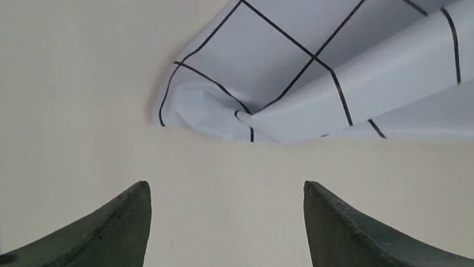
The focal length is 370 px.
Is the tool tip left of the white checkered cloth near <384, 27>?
yes
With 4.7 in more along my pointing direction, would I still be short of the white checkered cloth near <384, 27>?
yes
